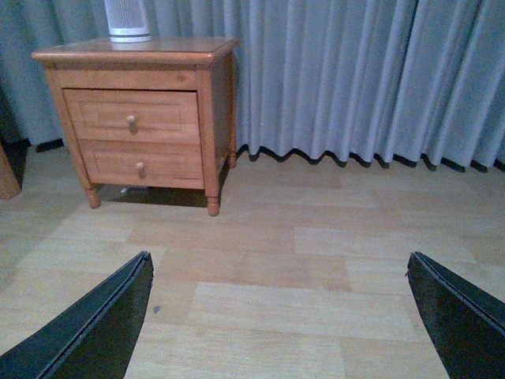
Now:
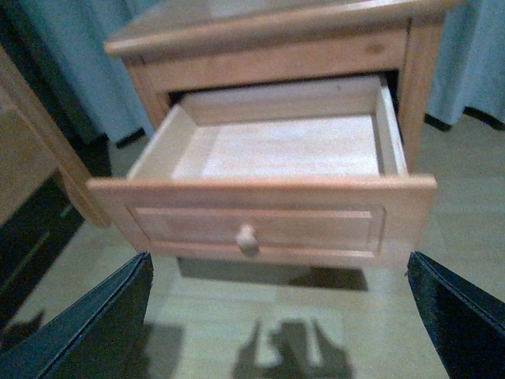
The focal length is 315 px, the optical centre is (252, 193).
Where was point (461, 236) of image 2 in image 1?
[377, 294]
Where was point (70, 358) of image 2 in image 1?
on the gripper
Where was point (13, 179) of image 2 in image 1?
out of view
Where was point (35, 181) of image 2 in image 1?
out of view
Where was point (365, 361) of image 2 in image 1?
out of view
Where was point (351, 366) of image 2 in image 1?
out of view
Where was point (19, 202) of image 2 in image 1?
out of view
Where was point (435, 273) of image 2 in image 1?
on the gripper
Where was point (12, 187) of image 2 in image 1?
out of view
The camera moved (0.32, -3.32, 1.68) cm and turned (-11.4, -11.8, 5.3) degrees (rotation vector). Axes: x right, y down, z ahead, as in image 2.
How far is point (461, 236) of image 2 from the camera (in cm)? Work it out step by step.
In image 1: (377, 294)
Lens distortion: small
Corrected for the turn = (377, 294) rotated by (11.4, 11.8, -5.3) degrees = (460, 220)
Disparity in y = 220 − 236 = -16 px
Pixels from centre = 220 − 193 = 27 px
Depth = (focal length × move down − pixels from centre × move ahead) ÷ disparity = (315 × (-3.32) − 27 × 1.68) ÷ (-16) = (-1045.8 − 45.36) ÷ (-16) = -1091.16 ÷ (-16) = 68.2 cm
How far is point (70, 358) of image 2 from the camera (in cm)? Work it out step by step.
In image 1: it moves with the camera, so can't triangulate
Estimated depth ≈ 6.2 cm
